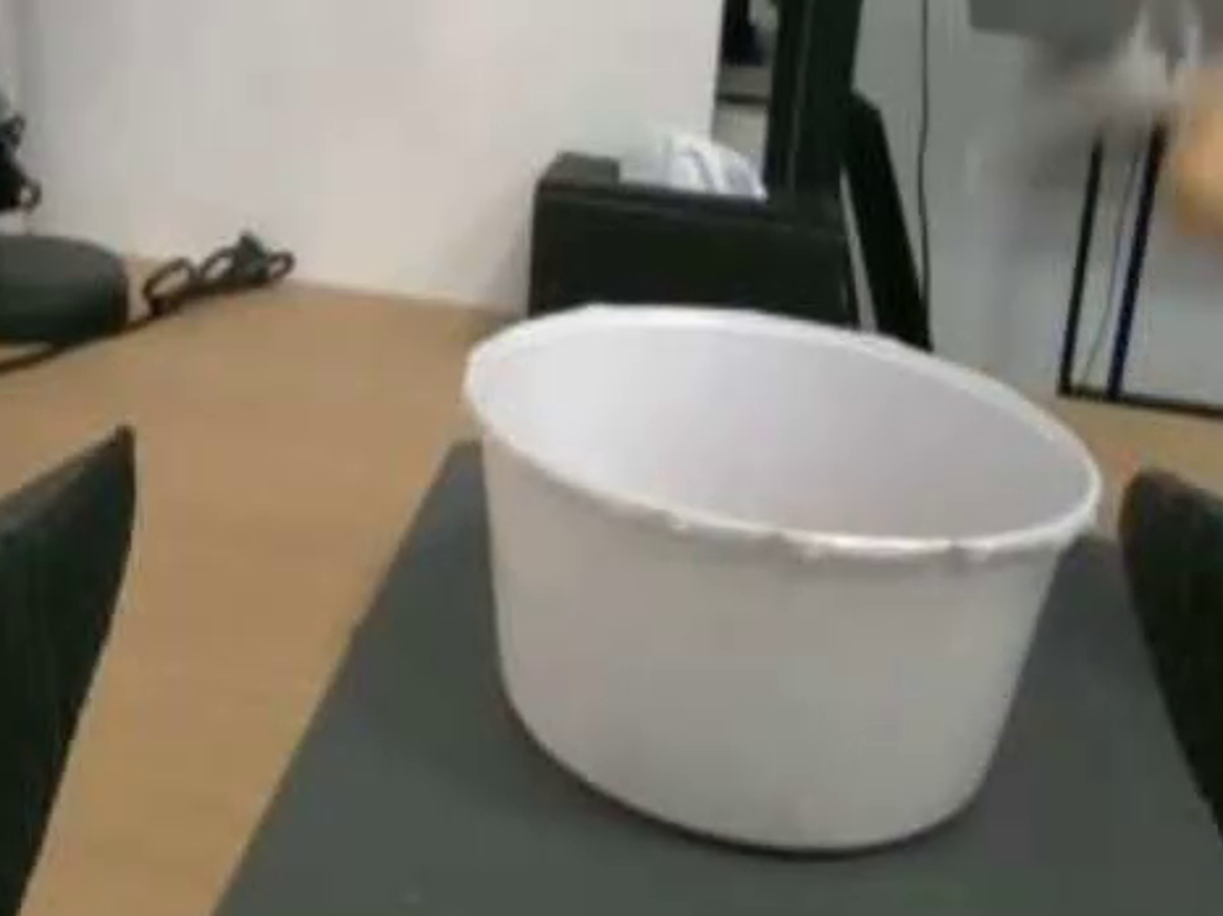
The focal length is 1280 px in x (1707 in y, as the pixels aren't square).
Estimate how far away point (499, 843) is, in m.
0.409
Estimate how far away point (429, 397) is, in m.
0.777
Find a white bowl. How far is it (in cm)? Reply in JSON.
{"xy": [783, 539], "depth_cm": 36.7}
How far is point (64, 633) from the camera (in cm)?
11.1
